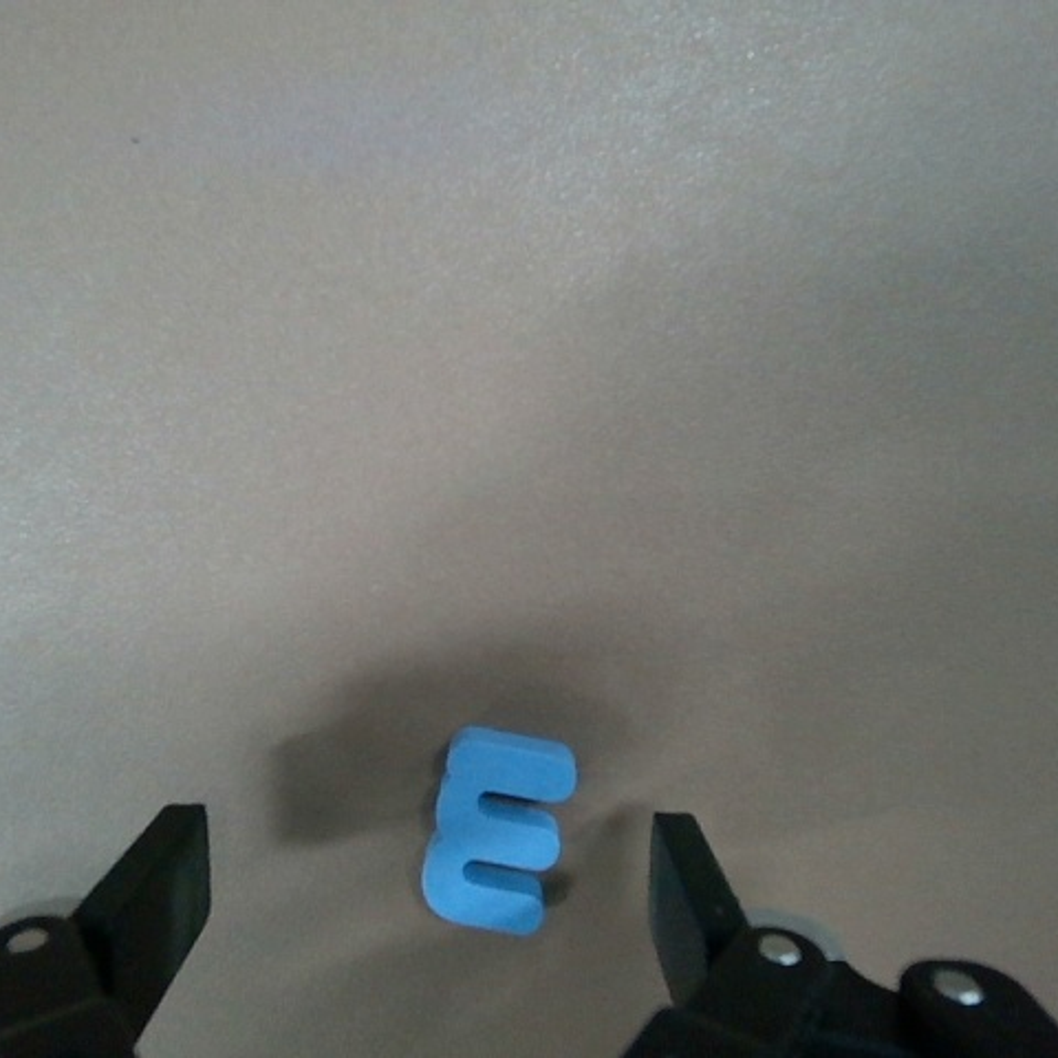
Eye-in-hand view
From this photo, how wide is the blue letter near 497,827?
Roughly 2.4 cm.
